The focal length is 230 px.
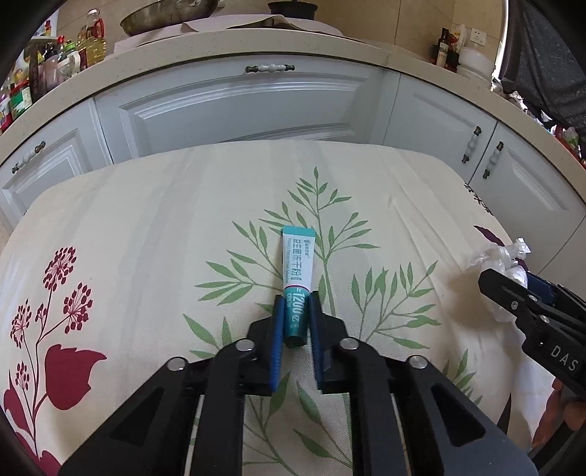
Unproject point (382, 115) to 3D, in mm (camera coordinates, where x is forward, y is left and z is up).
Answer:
(645, -301, 455)

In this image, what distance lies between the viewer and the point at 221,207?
0.594 ft

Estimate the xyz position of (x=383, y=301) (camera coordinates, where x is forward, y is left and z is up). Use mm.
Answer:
(135, -57, -36)

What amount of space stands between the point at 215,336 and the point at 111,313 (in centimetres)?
8.2

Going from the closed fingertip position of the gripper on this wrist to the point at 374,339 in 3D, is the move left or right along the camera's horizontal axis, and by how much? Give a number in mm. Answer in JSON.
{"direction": "right", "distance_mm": 46}

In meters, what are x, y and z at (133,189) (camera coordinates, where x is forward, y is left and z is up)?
(0.195, 0.181, 0.063)

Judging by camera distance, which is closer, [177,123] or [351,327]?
[351,327]

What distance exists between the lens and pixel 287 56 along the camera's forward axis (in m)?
0.390

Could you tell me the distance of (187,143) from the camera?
0.439m

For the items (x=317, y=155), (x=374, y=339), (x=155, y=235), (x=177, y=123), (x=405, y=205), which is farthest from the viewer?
(x=177, y=123)

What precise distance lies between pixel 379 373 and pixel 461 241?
0.184 metres

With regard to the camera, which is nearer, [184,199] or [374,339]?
[374,339]

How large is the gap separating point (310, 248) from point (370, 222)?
66mm

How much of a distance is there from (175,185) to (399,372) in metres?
0.236

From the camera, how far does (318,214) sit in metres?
0.183

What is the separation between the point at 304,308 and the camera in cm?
11.7

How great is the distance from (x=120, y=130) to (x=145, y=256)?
403 mm

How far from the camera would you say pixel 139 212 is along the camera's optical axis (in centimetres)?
17.2

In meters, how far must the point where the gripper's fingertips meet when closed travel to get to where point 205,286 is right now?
0.058

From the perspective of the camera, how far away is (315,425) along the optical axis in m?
0.086

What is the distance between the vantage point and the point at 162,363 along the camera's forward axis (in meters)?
0.097

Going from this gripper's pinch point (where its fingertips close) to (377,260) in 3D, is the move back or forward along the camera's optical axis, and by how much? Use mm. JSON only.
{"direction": "forward", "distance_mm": 26}

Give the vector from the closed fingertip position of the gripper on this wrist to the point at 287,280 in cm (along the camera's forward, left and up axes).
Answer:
(0.0, 0.5, 1.5)

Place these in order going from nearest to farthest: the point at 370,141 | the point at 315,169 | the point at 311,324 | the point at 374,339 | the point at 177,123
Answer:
the point at 311,324
the point at 374,339
the point at 315,169
the point at 177,123
the point at 370,141

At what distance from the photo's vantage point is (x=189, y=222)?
0.168m

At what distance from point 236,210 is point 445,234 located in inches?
7.63
